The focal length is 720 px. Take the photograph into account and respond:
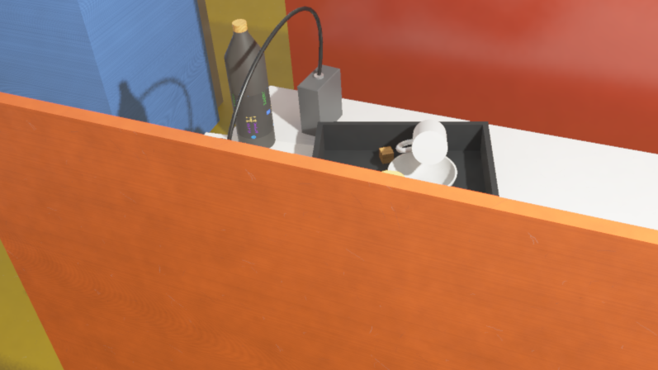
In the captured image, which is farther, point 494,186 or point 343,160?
point 343,160

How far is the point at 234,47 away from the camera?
1.53 m

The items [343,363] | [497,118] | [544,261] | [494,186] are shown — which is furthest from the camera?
[497,118]

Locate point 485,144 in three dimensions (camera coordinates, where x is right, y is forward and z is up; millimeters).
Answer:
(333, 1536, 85)

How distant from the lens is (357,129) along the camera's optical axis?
1.63m

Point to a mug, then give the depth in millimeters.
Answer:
(427, 142), 1457 millimeters

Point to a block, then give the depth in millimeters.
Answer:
(386, 154), 1607 millimeters

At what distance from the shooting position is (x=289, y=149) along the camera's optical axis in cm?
168.8

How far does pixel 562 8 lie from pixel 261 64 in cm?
69.3

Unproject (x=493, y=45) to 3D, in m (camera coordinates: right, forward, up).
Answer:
(0.400, 1.759, 0.341)

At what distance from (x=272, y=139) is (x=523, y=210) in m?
1.04

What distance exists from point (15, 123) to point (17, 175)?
10.3cm

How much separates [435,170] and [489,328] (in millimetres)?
775

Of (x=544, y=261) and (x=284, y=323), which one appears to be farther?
(x=284, y=323)

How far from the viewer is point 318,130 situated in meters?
1.61

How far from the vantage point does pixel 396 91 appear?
6.413 ft

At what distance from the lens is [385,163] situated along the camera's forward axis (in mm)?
1622

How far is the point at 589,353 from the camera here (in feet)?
2.58

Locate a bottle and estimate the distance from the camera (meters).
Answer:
(257, 92), 1.588 meters

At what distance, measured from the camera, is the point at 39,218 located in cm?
105.6
